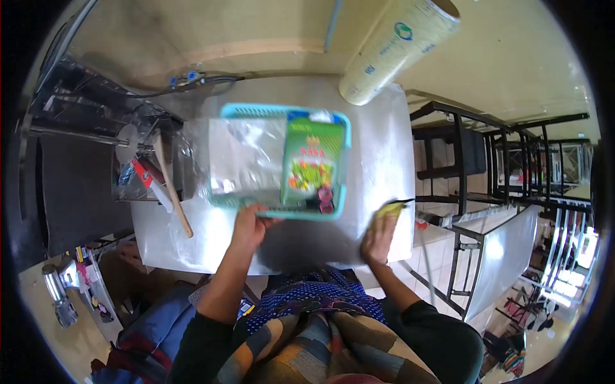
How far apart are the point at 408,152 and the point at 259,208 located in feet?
1.560

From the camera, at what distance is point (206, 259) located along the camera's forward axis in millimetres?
538

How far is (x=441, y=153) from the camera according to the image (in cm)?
133.1

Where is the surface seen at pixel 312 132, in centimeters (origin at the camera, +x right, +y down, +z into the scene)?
(1.2, -11.8, 39.3)

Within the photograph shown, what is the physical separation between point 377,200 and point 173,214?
2.053ft

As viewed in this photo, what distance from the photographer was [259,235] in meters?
0.389

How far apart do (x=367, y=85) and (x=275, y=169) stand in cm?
29.8

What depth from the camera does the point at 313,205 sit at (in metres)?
0.430

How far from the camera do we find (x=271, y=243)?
1.000 meters

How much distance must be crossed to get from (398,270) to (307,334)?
5.123 feet

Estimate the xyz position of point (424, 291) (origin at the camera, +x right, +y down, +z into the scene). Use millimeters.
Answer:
(1048, 911, 1348)

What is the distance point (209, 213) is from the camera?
536 mm

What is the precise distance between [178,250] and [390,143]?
2.448ft

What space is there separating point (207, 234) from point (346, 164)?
18.08 inches

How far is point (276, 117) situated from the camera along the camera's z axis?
17.28 inches

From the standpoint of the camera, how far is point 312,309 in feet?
0.701

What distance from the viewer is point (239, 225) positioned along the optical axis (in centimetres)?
37.1

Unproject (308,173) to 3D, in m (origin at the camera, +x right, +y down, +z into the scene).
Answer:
(0.003, -0.034, 0.414)
